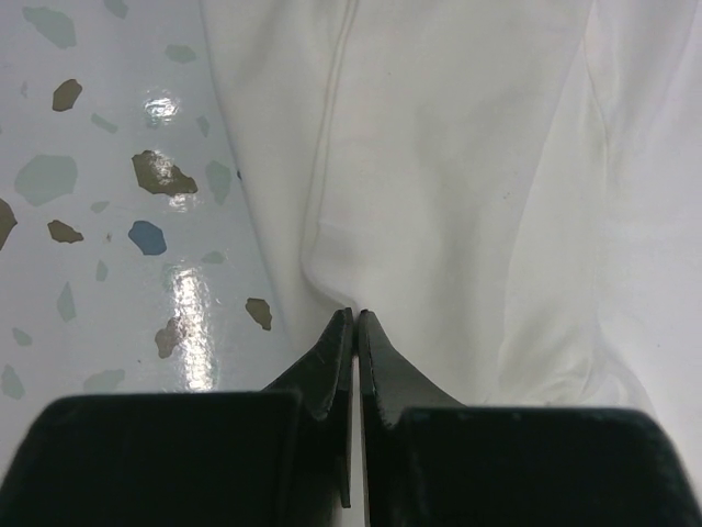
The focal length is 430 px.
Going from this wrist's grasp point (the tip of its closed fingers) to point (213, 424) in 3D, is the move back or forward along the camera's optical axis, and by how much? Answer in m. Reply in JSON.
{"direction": "back", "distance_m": 0.117}

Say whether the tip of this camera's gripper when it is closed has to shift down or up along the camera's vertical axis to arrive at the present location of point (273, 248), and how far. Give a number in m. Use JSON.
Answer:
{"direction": "up", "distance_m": 0.026}

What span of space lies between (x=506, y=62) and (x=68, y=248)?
191mm

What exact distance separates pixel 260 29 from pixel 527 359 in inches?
6.84

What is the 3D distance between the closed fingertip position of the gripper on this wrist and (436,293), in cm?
4.2

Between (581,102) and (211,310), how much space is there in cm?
18.4

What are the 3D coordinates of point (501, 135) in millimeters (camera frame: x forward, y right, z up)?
(173, 57, 54)

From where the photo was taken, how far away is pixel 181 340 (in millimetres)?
177

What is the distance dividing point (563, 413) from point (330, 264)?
0.452 ft

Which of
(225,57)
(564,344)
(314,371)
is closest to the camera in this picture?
(314,371)

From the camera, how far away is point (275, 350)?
0.182 meters

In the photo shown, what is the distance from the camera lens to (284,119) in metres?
0.169

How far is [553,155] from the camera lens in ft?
0.618

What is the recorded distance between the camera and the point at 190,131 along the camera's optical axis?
0.171m

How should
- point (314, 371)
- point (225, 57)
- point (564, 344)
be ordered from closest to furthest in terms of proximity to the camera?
point (314, 371) → point (225, 57) → point (564, 344)

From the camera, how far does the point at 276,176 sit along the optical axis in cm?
17.0

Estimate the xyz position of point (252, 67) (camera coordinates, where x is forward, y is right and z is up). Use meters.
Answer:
(0.166, -0.041, 0.079)

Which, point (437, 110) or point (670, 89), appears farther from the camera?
point (670, 89)

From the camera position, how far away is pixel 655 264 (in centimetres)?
20.0

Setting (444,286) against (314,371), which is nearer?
(314,371)

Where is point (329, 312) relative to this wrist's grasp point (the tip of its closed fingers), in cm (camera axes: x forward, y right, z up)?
(2.1, -1.0, 0.1)

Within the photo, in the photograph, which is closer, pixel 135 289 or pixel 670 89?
pixel 135 289

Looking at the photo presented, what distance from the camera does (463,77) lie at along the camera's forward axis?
0.569 ft

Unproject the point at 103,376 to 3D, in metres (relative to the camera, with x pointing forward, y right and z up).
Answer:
(0.175, -0.105, -0.043)

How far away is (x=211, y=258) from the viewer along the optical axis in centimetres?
17.6

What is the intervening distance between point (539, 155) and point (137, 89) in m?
0.164

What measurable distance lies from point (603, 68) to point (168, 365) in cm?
22.8
